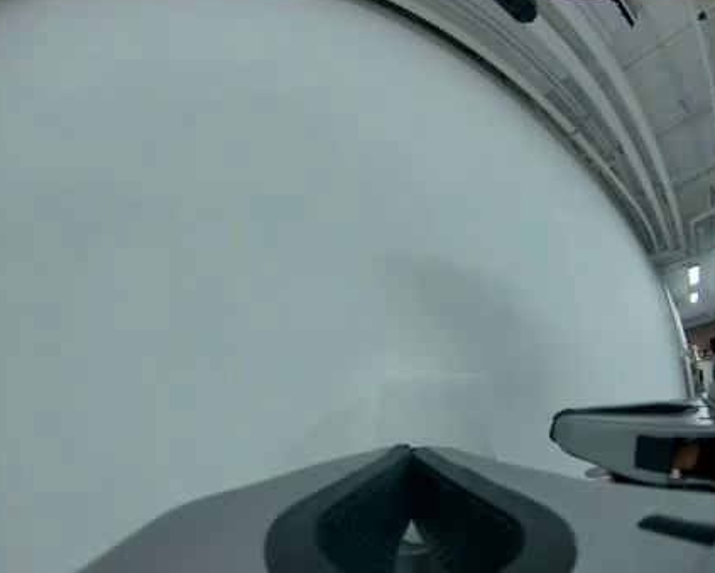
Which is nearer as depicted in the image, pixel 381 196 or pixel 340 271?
pixel 340 271

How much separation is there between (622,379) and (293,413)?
0.817 metres

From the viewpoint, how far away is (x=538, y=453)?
0.241m

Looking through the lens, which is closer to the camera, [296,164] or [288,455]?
[288,455]

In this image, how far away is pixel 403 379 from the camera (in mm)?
220

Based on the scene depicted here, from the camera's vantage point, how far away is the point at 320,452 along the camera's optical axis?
0.174 meters

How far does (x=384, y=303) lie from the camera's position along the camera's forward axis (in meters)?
0.244

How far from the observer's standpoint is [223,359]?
7.08 inches

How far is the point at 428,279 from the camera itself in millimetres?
275

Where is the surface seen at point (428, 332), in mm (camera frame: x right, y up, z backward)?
(72, -46, -250)

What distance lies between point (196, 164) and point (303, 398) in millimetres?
236

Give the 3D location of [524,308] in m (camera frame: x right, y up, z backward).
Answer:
(0.249, -0.027, -0.328)

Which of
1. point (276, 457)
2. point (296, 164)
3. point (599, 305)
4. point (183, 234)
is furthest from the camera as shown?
point (599, 305)

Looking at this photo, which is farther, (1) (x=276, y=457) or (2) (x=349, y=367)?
(2) (x=349, y=367)

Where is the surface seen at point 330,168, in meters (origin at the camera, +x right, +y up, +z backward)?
(-0.033, 0.132, -0.283)

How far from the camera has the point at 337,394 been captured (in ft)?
0.644

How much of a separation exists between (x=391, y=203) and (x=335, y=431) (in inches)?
9.75

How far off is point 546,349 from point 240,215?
43.7 centimetres

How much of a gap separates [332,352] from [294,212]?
0.136 metres

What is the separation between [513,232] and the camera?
0.389 m

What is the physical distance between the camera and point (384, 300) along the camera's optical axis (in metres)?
0.245

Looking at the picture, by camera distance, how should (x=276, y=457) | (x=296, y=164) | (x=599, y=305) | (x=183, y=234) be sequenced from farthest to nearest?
(x=599, y=305) → (x=296, y=164) → (x=183, y=234) → (x=276, y=457)

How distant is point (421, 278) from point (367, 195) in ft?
0.368
